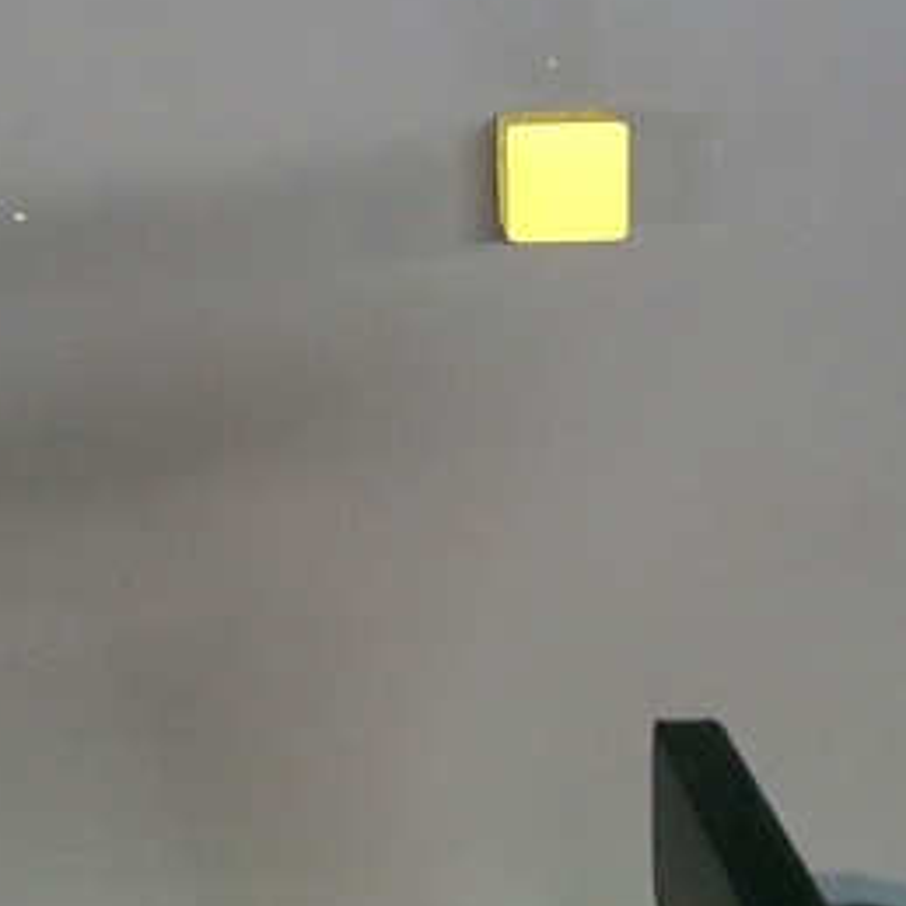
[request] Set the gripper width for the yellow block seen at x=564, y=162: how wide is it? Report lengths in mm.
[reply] around 52 mm
